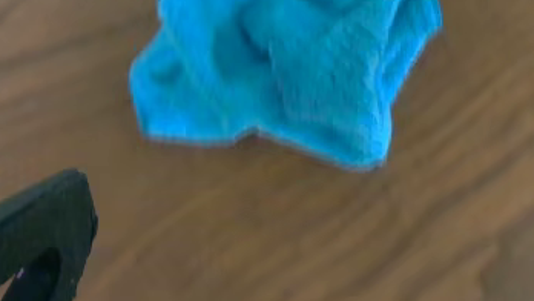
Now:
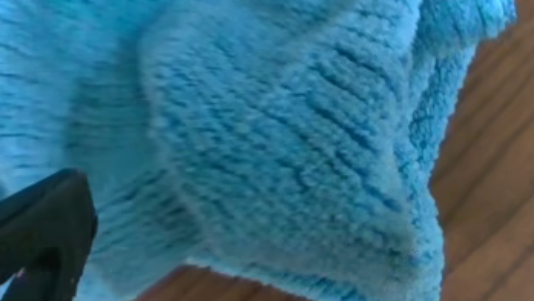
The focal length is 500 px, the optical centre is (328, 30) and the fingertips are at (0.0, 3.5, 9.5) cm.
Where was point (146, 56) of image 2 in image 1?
[260, 17]
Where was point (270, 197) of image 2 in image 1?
[319, 86]
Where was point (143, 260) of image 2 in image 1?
[248, 114]
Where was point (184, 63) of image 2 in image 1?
[284, 21]
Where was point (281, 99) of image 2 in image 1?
[328, 42]
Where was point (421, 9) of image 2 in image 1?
[396, 13]
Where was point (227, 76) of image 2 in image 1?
[303, 30]
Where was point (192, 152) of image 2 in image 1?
[287, 61]
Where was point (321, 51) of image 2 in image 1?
[346, 24]
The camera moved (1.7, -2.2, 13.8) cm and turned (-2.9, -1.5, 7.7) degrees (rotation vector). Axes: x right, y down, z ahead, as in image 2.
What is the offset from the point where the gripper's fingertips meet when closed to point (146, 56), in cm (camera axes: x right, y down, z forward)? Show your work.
Same point in image 1: (260, 17)
Lens distortion: small
Corrected for the turn = (260, 17) rotated by (2.9, 1.5, -7.7) degrees = (270, 0)
Shift in x = 270 - 146 = 124 px
Pixels from centre = 270 - 328 = -58 px
Depth = (focal length * move right - pixels from centre * move ahead) / shift = (500 * 1.7 - (-58) * 13.8) / 124 = (850 - (-800.4)) / 124 = 1650.4 / 124 = 13.3 cm
Right of the camera = (x - centre x) * depth / focal length = (146 - 328) * 13.3 / 500 = -4.8 cm
Down from the camera = (y - centre y) * depth / focal length = (56 - 30) * 13.3 / 500 = 0.7 cm
Offset = (right, down, depth) - fingertips = (-4.8, 0.7, 13.3) - (0.0, 3.5, 9.5) = (-4.8, -2.8, 3.8) cm
Is that point where the fingertips would close? no
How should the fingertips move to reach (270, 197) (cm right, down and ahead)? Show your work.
Same point in image 1: (319, 86)
Lens distortion: small
Corrected for the turn = (319, 86) rotated by (2.9, 1.5, -7.7) degrees = (338, 60)
Shift in y = 60 - 197 = -137 px
Pixels from centre = 60 - 30 = 30 px
Depth = (focal length * move down - pixels from centre * move ahead) / shift = (500 * (-2.2) - 30 * 13.8) / (-137) = (-1100 - 414) / (-137) = -1514 / (-137) = 11.1 cm
Right of the camera = (x - centre x) * depth / focal length = (270 - 328) * 11.1 / 500 = -1.3 cm
Down from the camera = (y - centre y) * depth / focal length = (197 - 30) * 11.1 / 500 = 3.7 cm
Offset = (right, down, depth) - fingertips = (-1.3, 3.7, 11.1) - (0.0, 3.5, 9.5) = (-1.3, 0.2, 1.6) cm
Is that point where the fingertips would close? maybe
